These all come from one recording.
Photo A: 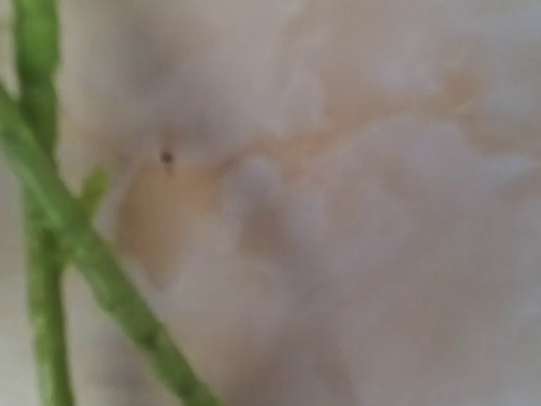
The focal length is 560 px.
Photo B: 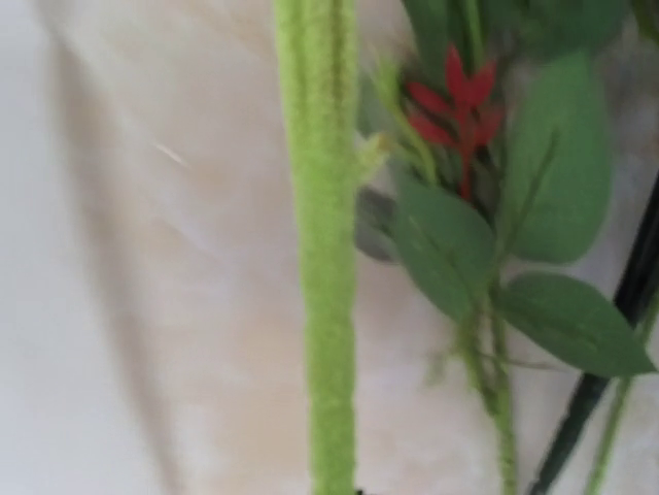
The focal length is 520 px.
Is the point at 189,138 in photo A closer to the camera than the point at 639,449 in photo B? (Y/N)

Y

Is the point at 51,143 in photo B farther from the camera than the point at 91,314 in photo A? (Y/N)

Y

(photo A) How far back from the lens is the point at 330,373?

9.7 cm

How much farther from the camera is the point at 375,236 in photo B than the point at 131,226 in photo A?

7.1 cm

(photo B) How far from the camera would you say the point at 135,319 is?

15.0 cm

